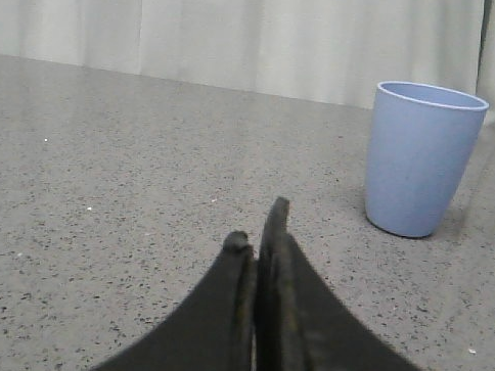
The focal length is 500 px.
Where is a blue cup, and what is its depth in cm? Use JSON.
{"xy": [424, 125], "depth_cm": 33.6}
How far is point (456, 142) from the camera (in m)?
0.341
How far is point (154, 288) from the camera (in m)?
0.276
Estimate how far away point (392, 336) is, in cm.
26.5
